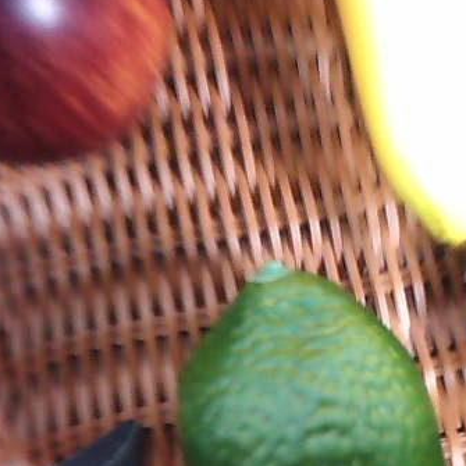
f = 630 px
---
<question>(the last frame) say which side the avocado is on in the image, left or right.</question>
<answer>Right</answer>
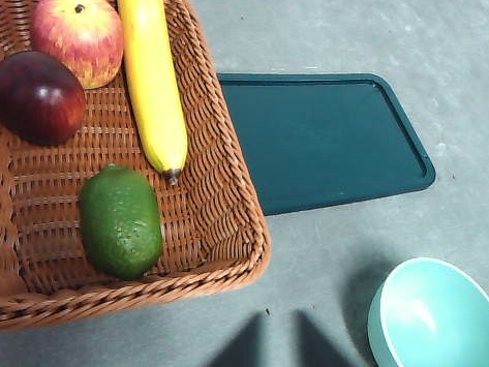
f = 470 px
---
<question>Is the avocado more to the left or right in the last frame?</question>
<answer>Left</answer>
